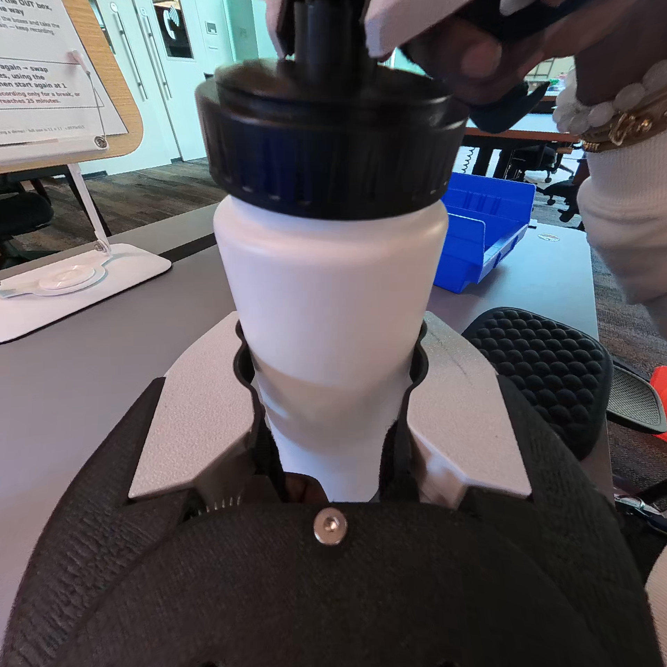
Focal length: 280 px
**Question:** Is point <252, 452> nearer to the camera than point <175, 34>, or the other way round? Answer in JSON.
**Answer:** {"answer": "point <252, 452>"}

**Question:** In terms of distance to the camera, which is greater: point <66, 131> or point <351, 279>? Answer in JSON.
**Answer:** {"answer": "point <66, 131>"}

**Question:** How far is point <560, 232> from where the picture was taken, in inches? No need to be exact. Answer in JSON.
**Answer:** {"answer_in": 22}

